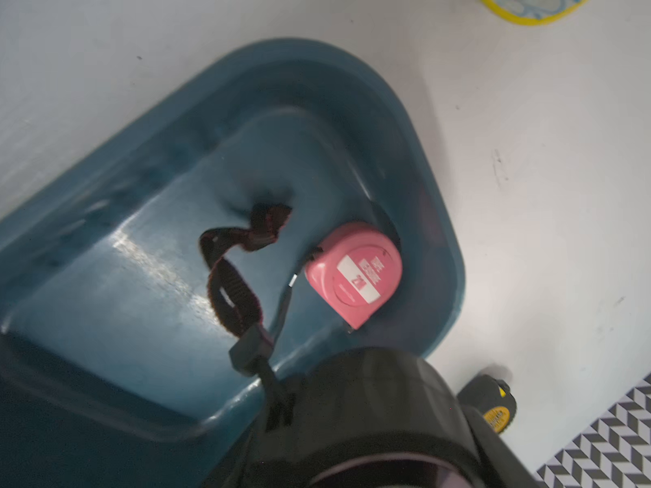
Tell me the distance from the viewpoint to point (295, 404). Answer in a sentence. From the viewpoint of this photo, point (295, 404) is 7.6 centimeters away.
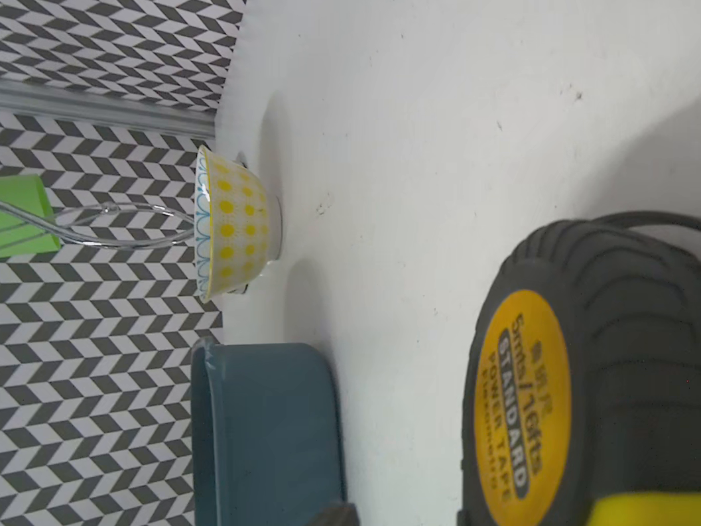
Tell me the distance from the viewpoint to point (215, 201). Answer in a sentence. From the viewpoint of this photo, point (215, 201) is 35.9 centimeters away.
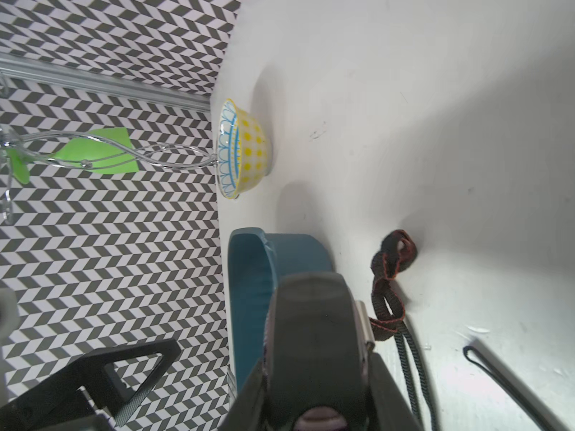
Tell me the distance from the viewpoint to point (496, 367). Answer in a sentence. From the viewpoint of this photo, point (496, 367) is 11.2 centimeters away.
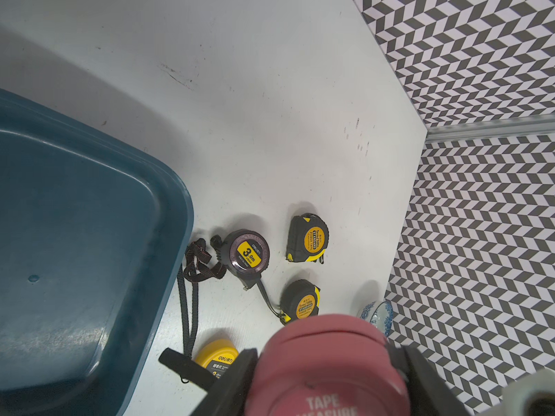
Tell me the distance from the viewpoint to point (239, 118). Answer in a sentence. From the viewpoint of this photo, point (239, 118) is 34.6 centimeters away.
